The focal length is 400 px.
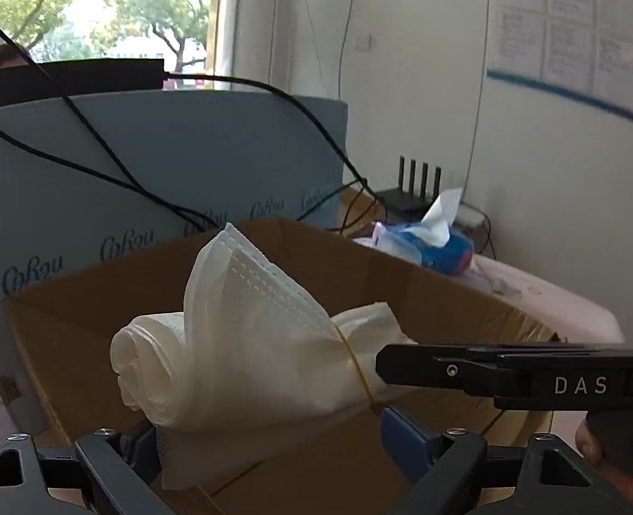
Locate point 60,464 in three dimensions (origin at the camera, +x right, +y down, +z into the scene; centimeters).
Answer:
(-6.5, 5.1, 7.6)

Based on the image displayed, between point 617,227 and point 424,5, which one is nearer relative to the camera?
point 617,227

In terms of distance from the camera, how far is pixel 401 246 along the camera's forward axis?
1.903ft

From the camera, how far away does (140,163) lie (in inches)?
13.04

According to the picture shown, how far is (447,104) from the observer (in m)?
1.788

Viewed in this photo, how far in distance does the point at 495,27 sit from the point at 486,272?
57.40 inches

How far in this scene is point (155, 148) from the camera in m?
0.340

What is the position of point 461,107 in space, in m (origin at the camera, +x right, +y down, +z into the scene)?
(0.697, -0.733, 1.751)

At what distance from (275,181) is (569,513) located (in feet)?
1.502

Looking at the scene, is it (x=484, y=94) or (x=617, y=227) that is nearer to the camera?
(x=617, y=227)

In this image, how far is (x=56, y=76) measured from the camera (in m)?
0.247

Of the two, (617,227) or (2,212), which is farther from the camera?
(617,227)

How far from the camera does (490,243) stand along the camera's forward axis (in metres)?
1.813

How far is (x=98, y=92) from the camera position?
0.920 feet

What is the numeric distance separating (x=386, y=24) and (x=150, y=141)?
1926 millimetres

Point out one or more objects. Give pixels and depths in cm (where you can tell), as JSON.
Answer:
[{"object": "yellow rubber band", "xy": [356, 367]}, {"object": "open cardboard box", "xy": [440, 282]}, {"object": "shopping bag", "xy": [239, 352]}, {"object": "black router", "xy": [405, 202], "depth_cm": 181.7}, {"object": "blue tissue pack", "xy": [432, 249], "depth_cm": 58.8}]

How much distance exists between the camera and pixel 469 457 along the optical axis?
84mm

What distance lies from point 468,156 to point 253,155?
161.6 centimetres
